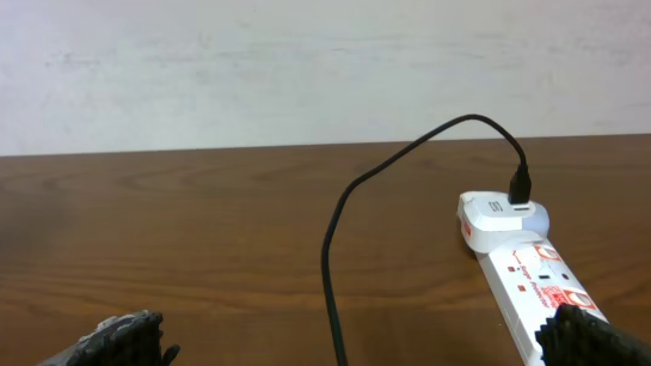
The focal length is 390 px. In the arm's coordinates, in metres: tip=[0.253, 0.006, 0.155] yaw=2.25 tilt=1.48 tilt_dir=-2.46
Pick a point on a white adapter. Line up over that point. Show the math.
White adapter: pixel (533, 282)
Where the gripper would land: below the picture
Gap right in the picture ≈ 0.136 m
Gap up in the picture ≈ 0.164 m
Picture right, in the arm's axes = (cos(yaw), sin(yaw)) = (cos(2.25), sin(2.25)) = (-0.628, 0.778)
Picture up, in the arm's axes = (-sin(yaw), cos(yaw)) = (-0.778, -0.628)
Move = gap right · picture right + gap up · picture up = 0.136 · (-0.628, 0.778) + 0.164 · (-0.778, -0.628) = (-0.213, 0.003) m
Target = tip + move = (0.253, 0.006) + (-0.213, 0.003) = (0.040, 0.009) m
Length of the move = √((-0.213)² + 0.003²) = 0.213 m
Lined up before the move (within 0.02 m)? 0.213 ≥ 0.02, so no
